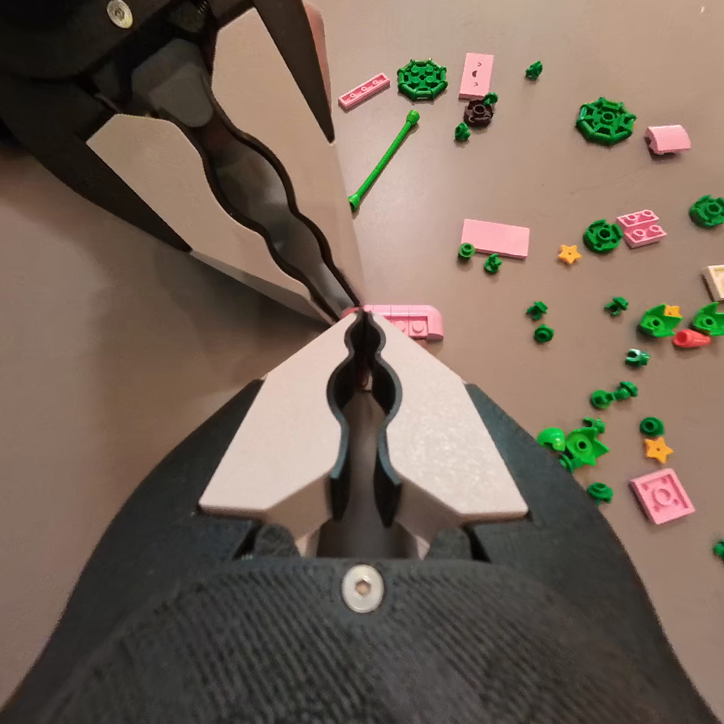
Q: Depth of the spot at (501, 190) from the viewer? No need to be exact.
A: 7 inches
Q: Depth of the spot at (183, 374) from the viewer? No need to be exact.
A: 6 inches
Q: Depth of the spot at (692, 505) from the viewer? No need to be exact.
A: 5 inches
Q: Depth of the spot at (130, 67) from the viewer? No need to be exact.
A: 4 inches
